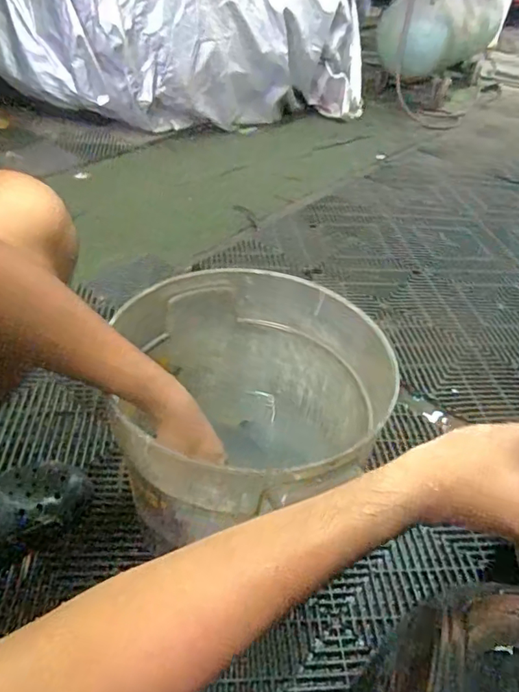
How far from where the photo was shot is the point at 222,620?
0.282 m

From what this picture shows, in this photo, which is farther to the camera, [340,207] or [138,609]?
[340,207]

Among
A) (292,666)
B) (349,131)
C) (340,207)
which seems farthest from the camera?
(349,131)

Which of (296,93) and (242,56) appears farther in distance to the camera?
(296,93)

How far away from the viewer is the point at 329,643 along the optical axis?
0.619 metres

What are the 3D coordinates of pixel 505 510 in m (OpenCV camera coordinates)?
(0.141, 0.094, 0.300)

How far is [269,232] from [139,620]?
120.3 cm

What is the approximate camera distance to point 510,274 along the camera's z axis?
4.312 feet

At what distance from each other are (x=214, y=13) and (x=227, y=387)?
1.256 meters

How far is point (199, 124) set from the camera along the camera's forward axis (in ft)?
5.872

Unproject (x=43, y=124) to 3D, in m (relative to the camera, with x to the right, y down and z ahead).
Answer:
(-0.698, -0.714, 1.677)

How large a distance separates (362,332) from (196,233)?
83.0cm

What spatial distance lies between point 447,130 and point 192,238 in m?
1.395

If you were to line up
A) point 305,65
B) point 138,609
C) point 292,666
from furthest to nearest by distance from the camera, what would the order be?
1. point 305,65
2. point 292,666
3. point 138,609

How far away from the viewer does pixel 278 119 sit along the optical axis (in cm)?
203.1

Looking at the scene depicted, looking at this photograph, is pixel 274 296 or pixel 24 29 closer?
pixel 274 296

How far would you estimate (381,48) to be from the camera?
2485 millimetres

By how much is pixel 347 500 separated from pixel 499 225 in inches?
55.93

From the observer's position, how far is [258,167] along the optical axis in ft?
5.632

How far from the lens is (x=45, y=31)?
55.85 inches

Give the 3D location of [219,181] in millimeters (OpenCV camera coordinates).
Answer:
(-122, -503, 1592)

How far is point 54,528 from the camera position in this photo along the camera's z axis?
2.190ft

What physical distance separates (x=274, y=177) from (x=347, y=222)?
1.177 feet
